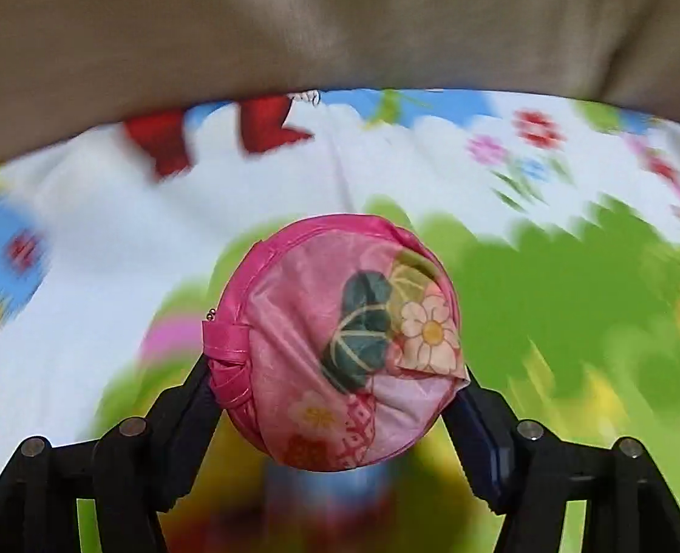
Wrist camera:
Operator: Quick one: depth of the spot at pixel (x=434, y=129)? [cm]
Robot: The depth is 24.2 cm.
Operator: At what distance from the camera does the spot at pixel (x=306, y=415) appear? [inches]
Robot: Somewhere near 3.7 in.
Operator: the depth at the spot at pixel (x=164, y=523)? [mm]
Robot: It's 112 mm away.
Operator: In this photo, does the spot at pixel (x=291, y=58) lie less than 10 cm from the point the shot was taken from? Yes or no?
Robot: no
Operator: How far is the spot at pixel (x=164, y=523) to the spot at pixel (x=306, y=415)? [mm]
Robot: 88 mm or so.
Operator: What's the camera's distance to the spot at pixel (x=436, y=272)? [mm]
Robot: It's about 100 mm away.
